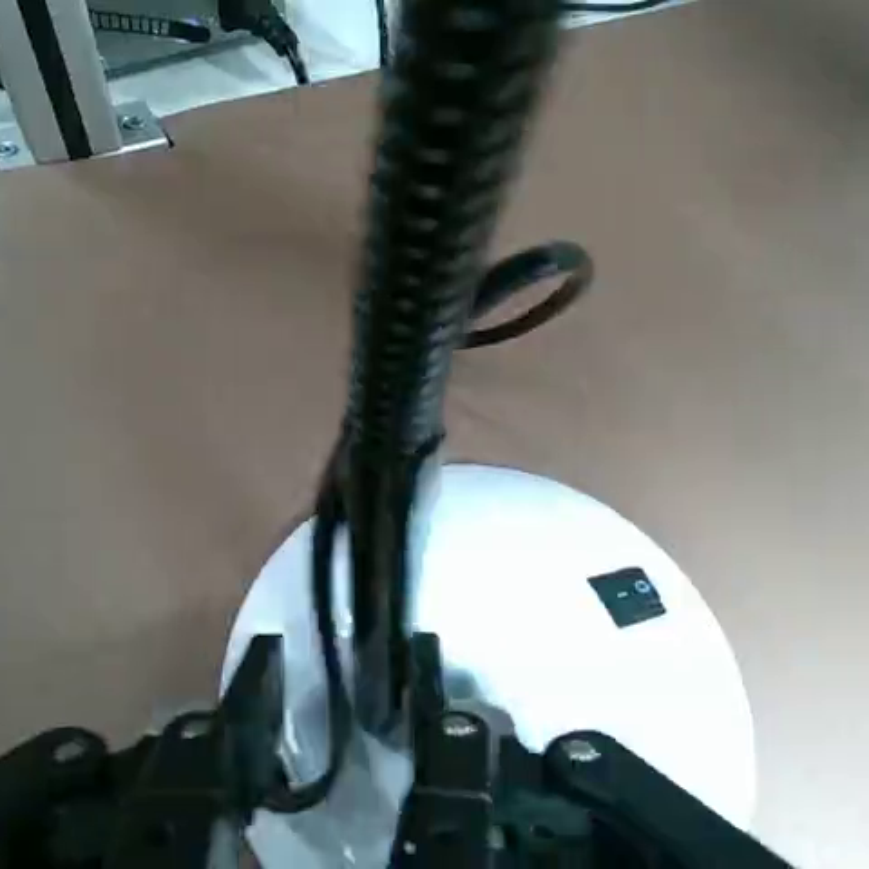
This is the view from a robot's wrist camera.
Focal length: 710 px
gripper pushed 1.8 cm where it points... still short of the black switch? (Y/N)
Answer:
Y
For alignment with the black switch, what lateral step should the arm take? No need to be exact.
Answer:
8 cm to the right
